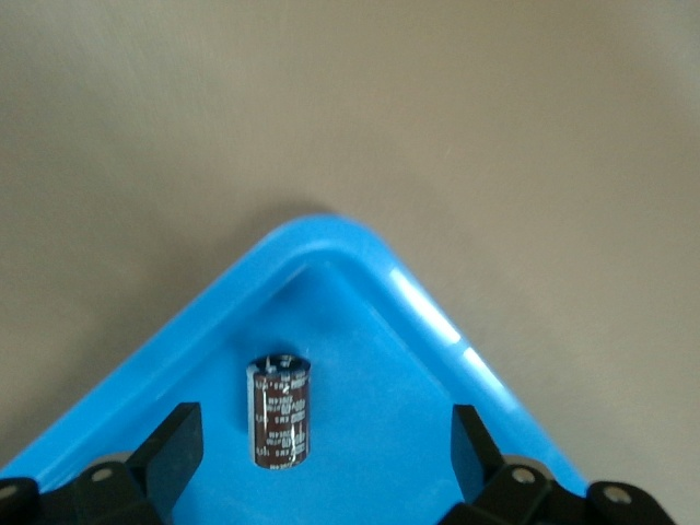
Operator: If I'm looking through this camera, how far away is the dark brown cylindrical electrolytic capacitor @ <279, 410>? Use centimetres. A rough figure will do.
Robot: 19 centimetres
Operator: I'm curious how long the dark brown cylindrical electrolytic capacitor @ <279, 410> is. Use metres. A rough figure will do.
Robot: 0.05 metres
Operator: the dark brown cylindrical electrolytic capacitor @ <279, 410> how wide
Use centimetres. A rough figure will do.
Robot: 3 centimetres
